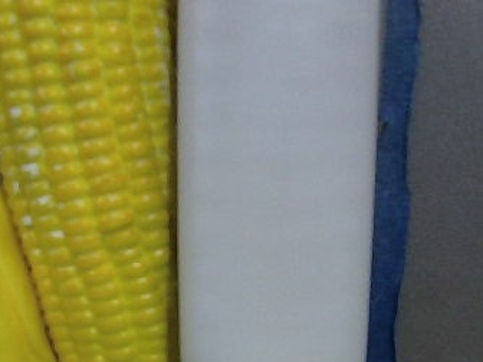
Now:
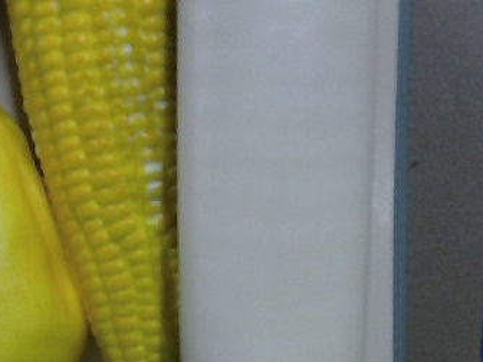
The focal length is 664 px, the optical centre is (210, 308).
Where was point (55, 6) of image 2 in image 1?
moved
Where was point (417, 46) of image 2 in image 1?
hidden
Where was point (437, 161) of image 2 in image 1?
hidden
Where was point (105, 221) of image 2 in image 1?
moved
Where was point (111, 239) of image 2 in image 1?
moved
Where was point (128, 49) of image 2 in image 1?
moved
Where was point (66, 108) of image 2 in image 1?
moved
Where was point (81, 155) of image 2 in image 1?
moved
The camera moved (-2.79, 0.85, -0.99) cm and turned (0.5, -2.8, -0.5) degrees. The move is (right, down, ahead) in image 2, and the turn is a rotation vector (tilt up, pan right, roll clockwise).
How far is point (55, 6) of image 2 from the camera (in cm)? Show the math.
Same point in image 1: it moved, so can't triangulate
Depth by eye ≈ 14.7 cm
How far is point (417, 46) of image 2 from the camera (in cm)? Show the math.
Same point in image 1: hidden, so can't triangulate
Depth by eye ≈ 19.5 cm
